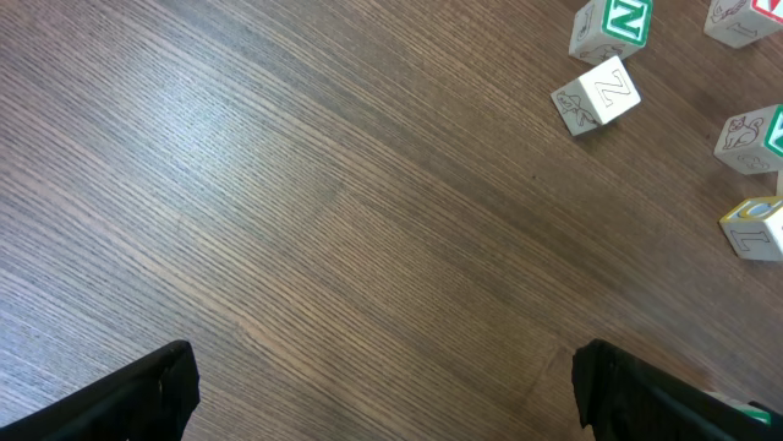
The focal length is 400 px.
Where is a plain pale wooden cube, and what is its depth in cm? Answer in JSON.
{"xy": [600, 96], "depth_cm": 22.4}
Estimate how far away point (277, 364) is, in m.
0.21
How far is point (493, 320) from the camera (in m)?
0.24
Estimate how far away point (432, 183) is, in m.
0.24
